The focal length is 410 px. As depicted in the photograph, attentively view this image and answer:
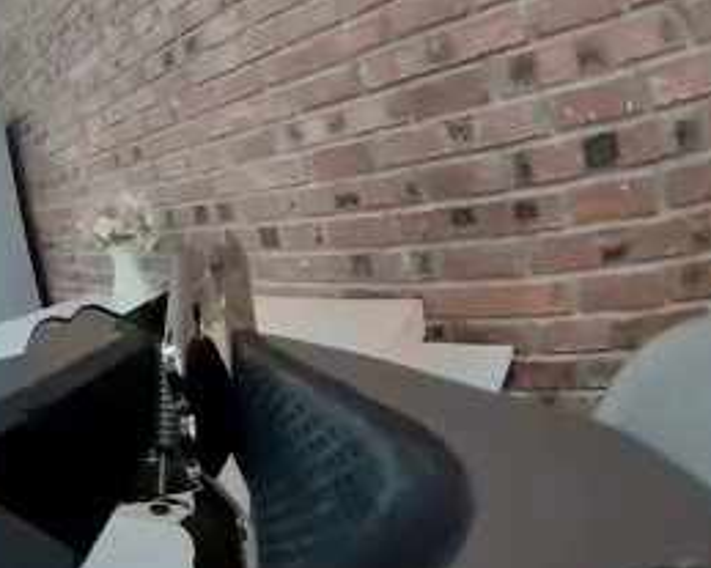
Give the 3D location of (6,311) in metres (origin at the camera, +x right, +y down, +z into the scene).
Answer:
(-1.265, 0.207, 1.267)

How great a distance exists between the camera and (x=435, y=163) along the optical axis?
0.62 meters

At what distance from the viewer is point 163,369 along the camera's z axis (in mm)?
108

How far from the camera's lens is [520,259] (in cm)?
63.3

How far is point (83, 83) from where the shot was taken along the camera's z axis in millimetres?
926

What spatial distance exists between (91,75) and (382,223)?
911 mm

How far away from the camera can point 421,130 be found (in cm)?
61.1

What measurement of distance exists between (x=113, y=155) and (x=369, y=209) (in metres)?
0.74

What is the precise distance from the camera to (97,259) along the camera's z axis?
1.19m

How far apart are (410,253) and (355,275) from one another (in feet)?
0.36

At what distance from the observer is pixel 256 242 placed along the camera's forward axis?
32.79 inches

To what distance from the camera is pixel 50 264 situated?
4.542ft

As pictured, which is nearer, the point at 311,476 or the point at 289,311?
the point at 311,476

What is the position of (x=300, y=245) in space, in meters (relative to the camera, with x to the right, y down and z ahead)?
(-0.098, -0.068, 0.787)

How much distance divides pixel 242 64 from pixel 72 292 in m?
1.17

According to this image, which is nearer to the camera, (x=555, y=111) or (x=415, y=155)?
(x=555, y=111)

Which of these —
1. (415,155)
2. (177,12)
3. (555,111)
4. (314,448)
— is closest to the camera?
(314,448)

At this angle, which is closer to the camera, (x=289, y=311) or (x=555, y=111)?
(x=555, y=111)

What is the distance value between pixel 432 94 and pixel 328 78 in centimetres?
17.3

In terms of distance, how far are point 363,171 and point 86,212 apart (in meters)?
0.97

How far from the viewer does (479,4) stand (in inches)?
19.86

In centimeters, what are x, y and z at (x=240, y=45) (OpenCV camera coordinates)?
(-19.2, -43.7, 67.0)

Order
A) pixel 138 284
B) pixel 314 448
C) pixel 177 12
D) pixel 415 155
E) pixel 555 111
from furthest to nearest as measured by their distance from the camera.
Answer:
pixel 138 284 > pixel 177 12 > pixel 415 155 > pixel 555 111 > pixel 314 448
